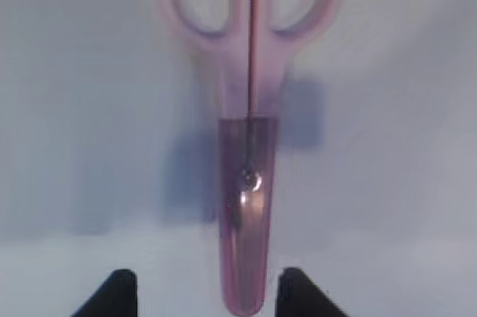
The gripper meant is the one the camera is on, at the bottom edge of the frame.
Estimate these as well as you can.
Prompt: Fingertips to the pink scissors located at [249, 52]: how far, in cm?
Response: roughly 7.3 centimeters

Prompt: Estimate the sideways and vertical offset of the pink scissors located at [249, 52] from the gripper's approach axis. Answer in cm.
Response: right: 1.3 centimeters; up: 5.6 centimeters

